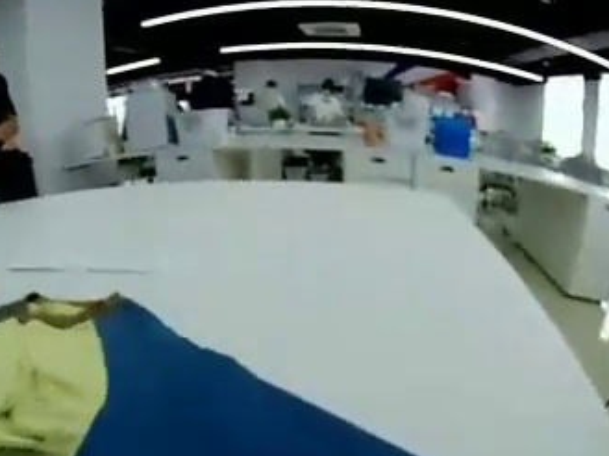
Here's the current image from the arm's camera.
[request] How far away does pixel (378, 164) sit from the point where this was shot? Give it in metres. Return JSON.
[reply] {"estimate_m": 2.27}
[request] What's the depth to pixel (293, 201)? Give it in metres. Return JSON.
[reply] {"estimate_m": 0.83}
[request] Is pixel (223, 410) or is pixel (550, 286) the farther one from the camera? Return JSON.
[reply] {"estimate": "pixel (550, 286)"}
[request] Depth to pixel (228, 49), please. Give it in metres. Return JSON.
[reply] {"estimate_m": 6.05}
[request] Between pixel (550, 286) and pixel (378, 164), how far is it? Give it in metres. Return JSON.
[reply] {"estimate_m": 1.55}
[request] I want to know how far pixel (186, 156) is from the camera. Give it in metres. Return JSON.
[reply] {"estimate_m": 2.36}
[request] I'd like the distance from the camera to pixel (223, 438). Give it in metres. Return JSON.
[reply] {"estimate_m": 0.21}
